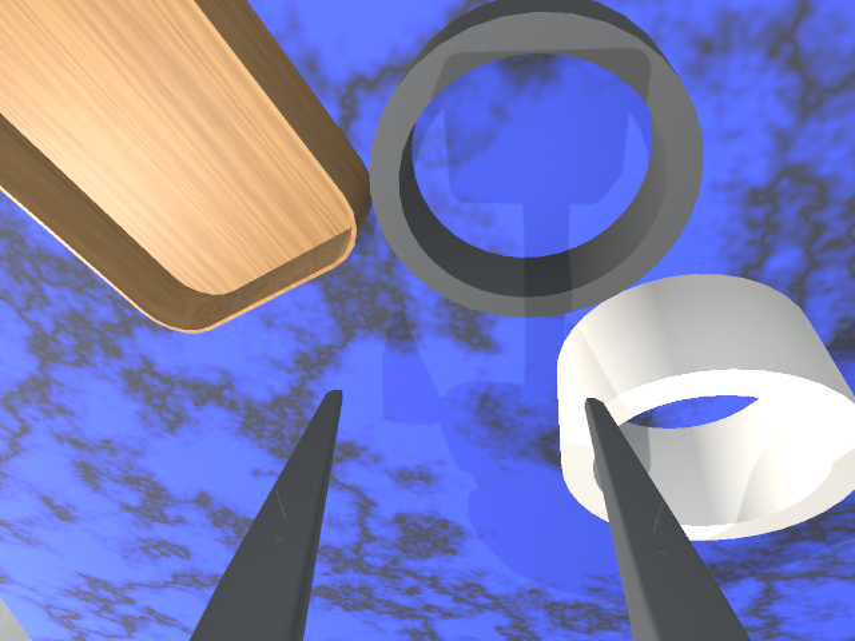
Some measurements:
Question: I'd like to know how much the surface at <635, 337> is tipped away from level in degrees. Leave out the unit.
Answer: 90

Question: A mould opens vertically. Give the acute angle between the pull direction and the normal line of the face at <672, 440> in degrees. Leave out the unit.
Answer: 90

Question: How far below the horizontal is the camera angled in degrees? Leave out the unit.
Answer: 49

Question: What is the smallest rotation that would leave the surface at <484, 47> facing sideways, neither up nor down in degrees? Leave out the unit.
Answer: 90

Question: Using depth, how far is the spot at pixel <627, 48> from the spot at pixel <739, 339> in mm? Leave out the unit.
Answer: 94

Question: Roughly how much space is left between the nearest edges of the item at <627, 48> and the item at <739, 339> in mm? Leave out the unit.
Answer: 18

